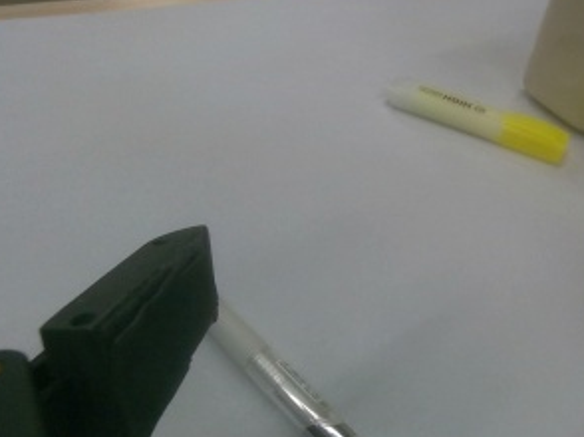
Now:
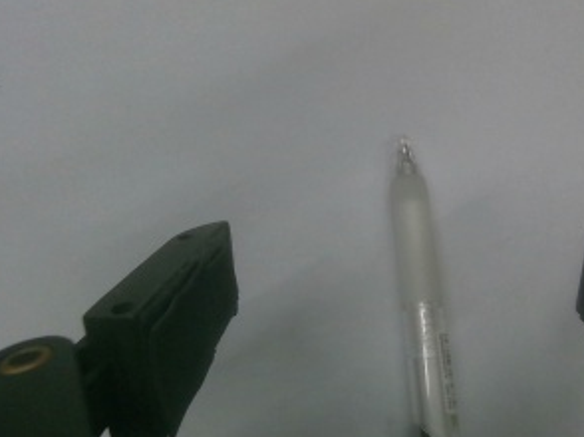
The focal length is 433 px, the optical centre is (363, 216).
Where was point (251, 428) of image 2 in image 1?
out of view
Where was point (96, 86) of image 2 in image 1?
[0, 221]
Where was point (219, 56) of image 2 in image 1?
[108, 201]
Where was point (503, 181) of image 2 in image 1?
[315, 282]
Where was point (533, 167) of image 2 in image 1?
[340, 272]
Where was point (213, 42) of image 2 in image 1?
[106, 192]
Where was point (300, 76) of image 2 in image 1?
[169, 213]
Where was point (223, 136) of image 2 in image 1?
[96, 254]
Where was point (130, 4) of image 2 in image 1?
[47, 168]
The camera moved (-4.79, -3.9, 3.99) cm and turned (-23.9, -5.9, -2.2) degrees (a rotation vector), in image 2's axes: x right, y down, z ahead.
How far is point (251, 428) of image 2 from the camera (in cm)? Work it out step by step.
Same point in image 1: out of view, so can't triangulate
Estimated depth ~ 11.6 cm
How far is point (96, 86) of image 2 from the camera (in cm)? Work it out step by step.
Same point in image 1: (0, 221)
Lens distortion: small
Corrected for the turn = (0, 221) rotated by (23.9, 5.9, 2.2) degrees = (46, 23)
Shift in y = 23 - 86 = -63 px
Pixels from centre = 23 - 216 = -193 px
Depth = (focal length * move down - pixels from centre * move ahead) / shift = (433 * (-3.9) - (-193) * 3.99) / (-63) = (-1688.7 - (-770.07)) / (-63) = -918.63 / (-63) = 14.6 cm
